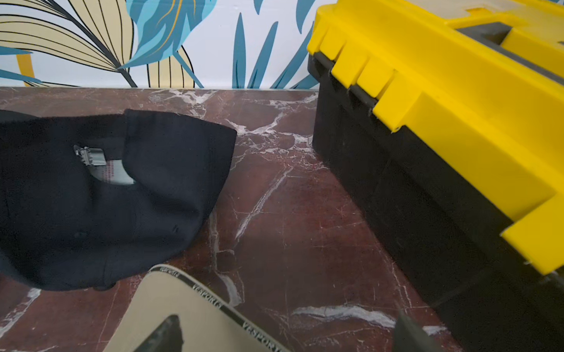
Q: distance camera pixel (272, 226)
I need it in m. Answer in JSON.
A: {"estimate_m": 0.272}
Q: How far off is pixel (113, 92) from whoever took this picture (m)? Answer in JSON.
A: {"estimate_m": 0.404}
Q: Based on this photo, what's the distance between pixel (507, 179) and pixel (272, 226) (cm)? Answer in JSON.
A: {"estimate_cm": 19.6}
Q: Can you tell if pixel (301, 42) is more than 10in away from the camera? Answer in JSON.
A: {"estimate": true}
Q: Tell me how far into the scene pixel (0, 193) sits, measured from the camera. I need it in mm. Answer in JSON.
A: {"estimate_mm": 195}
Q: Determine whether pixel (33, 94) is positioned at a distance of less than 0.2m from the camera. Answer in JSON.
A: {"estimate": false}
